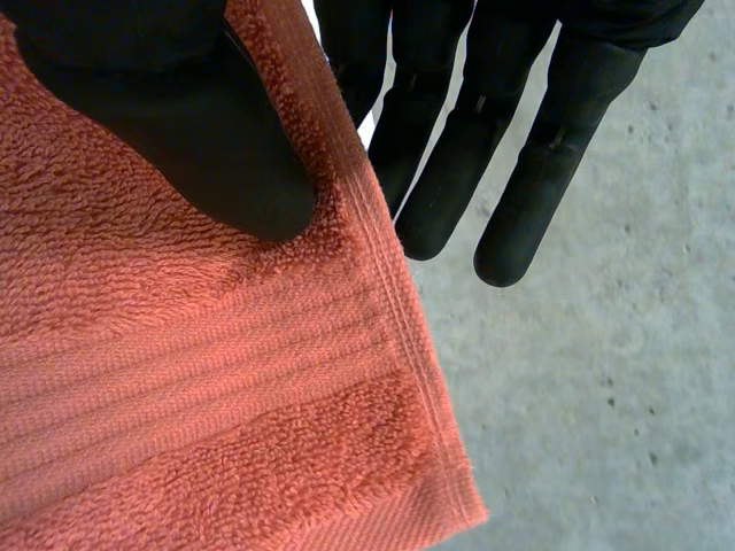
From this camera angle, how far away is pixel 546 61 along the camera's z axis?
465 millimetres

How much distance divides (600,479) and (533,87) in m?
0.44

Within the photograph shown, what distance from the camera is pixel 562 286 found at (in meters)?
0.49

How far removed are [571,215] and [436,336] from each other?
0.20 metres

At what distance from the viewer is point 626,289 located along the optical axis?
47.4 centimetres

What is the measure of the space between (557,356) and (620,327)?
0.07 metres

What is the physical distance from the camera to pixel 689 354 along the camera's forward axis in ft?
1.52

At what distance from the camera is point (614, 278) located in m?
0.48

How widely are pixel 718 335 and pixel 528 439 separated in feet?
0.74

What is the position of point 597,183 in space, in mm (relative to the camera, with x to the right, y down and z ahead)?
(244, -93, 468)

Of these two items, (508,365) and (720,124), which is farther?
(508,365)

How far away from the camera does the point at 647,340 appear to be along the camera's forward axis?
47.5cm

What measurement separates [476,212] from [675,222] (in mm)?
197

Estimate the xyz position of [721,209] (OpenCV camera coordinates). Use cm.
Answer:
(34.9, -6.1, 43.6)

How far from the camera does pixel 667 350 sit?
469 millimetres

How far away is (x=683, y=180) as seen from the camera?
0.44 metres

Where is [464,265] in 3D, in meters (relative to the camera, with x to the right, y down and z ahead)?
(0.117, -0.007, 0.526)

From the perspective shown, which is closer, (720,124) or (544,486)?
(720,124)

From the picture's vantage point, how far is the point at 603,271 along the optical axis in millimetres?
479

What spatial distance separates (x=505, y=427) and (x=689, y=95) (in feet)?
1.31
